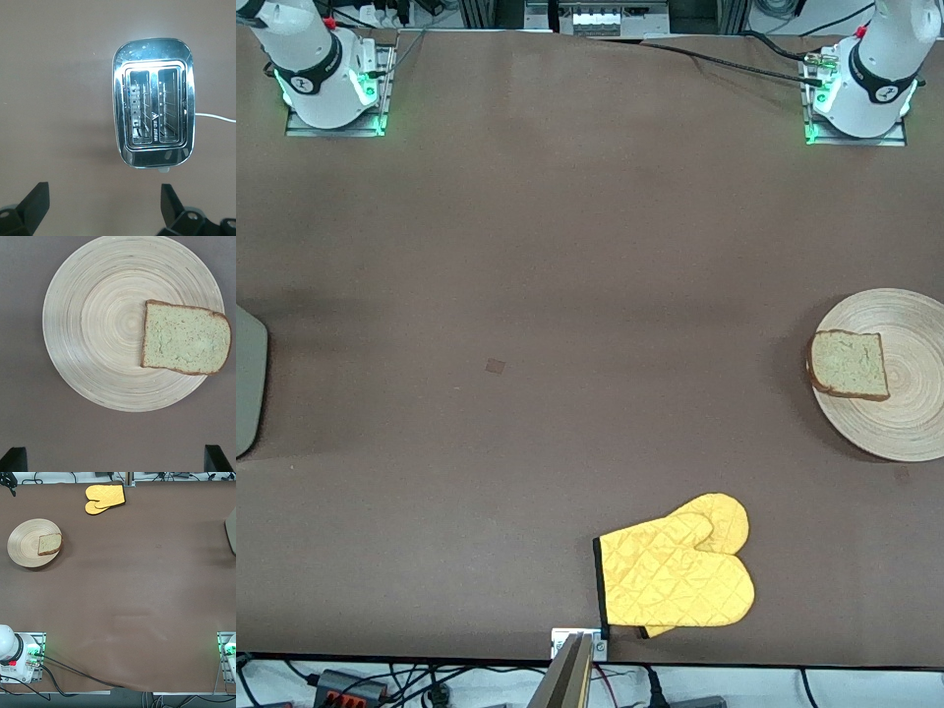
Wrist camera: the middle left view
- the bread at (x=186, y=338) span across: 14.0 cm
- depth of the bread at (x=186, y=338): 48.4 cm
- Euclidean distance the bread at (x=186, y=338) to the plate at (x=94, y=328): 16.0 cm
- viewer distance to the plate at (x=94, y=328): 52.7 cm
